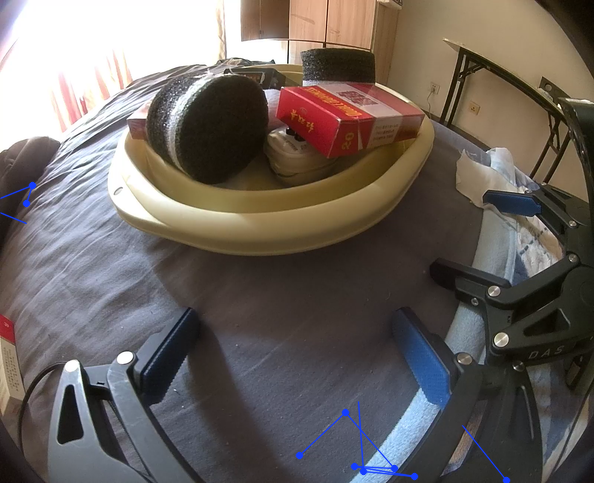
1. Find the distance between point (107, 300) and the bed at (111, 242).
Roughly 4.6 cm
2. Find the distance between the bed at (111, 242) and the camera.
Roughly 12.6 cm
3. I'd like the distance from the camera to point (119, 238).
Roughly 12.8 cm
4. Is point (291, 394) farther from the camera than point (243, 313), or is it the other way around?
Point (243, 313)
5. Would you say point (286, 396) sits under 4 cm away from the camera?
No
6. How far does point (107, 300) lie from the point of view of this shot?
Roughly 10.2 cm
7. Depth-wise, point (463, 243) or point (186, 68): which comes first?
Point (463, 243)
